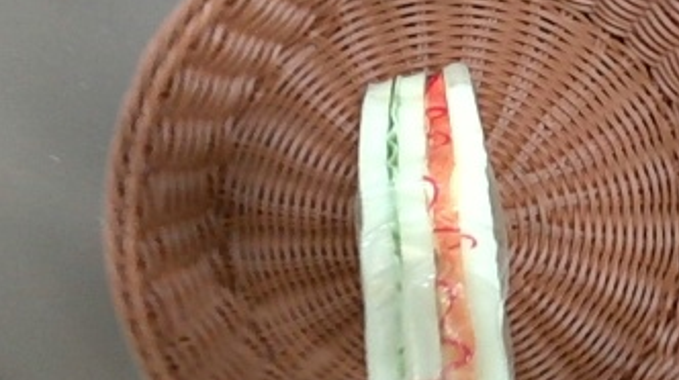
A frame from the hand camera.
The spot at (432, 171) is 7.1 centimetres above the work surface.
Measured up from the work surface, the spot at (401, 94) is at 4.1 centimetres.
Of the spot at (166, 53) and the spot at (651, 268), the spot at (166, 53) is higher.
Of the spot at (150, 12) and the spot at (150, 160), the spot at (150, 160) is higher.
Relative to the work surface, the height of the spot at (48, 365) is 0.0 centimetres.
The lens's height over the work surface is 37.3 centimetres.
